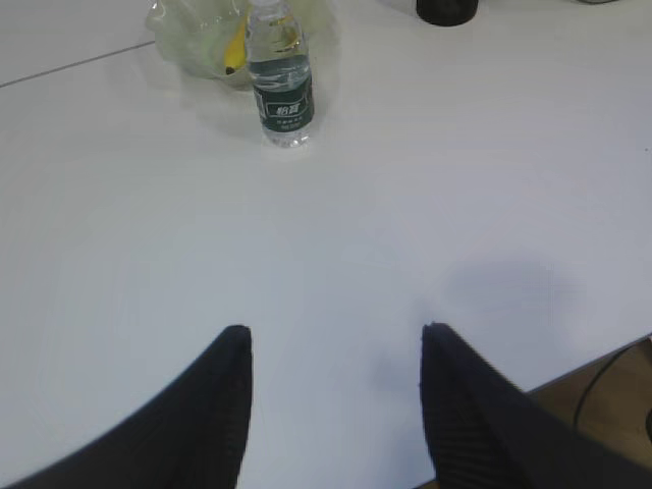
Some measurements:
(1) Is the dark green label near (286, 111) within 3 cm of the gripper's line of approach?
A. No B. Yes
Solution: A
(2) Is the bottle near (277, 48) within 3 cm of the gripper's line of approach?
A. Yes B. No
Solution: B
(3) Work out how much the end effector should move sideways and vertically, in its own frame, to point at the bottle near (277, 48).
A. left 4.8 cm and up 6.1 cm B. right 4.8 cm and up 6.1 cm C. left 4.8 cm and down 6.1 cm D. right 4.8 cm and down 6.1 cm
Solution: A
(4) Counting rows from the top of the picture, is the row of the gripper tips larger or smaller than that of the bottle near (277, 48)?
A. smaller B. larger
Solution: B
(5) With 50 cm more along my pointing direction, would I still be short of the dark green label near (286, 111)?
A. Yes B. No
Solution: B
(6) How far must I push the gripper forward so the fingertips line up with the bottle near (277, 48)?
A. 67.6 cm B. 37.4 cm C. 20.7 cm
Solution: B
